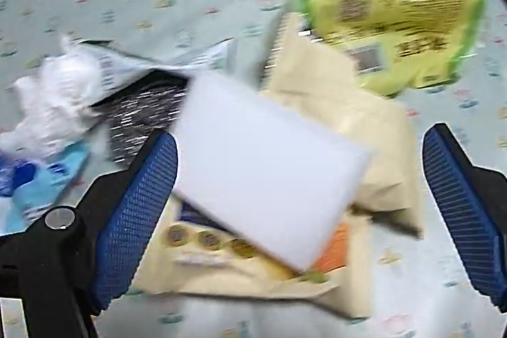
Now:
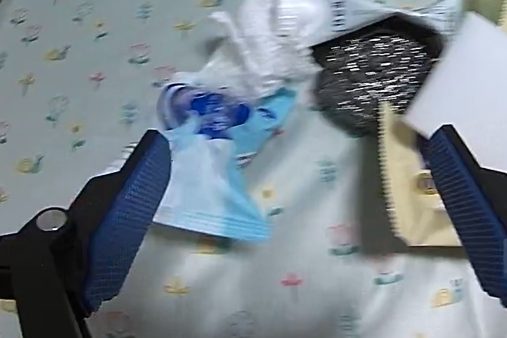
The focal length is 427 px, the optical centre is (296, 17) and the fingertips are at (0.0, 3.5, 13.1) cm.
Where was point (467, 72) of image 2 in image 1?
[197, 132]
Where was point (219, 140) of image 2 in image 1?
out of view
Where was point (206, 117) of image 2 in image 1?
out of view
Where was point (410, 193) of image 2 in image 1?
[160, 246]
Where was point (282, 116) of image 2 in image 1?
[76, 169]
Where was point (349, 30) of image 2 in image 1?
[119, 87]
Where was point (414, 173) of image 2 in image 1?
[167, 226]
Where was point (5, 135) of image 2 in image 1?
out of view
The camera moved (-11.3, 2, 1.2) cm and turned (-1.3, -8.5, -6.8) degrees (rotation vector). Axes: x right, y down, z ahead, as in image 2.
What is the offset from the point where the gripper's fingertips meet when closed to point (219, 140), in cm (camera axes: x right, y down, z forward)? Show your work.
In image 1: out of view, so can't triangulate
Depth by eye ~ 19.3 cm
Right of the camera ~ -3.6 cm
Down from the camera ~ 5.8 cm
From the fingertips = (right, down, depth) - fingertips = (-3.6, 5.8, 19.3) - (0.0, 3.5, 13.1) = (-3.6, 2.3, 6.2) cm
Would closing now pinch that exact spot? no
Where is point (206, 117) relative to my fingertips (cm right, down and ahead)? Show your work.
In image 1: out of view, so can't triangulate
Depth by eye ~ 20.3 cm
Right of the camera ~ -4.4 cm
Down from the camera ~ 4.9 cm
From the fingertips = (right, down, depth) - fingertips = (-4.4, 4.9, 20.3) - (0.0, 3.5, 13.1) = (-4.4, 1.4, 7.2) cm
Would closing now pinch that exact spot? no
